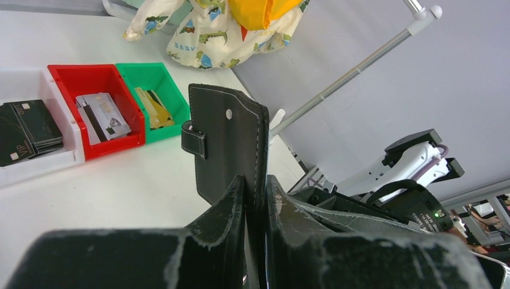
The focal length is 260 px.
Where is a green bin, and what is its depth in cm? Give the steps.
Location: (145, 75)
Edge pixels: (143, 63), (172, 136)
Size in the image = √((172 − 143)² + (136 − 63)²) = 79 px
Physical size ≈ 18.1 cm
Distance from the camera = focal length × physical size ÷ size in the image = 260 × 18.1 ÷ 79 = 59.6 cm
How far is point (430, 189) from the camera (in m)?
0.795
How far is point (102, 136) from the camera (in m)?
0.512
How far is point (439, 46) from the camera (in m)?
0.667
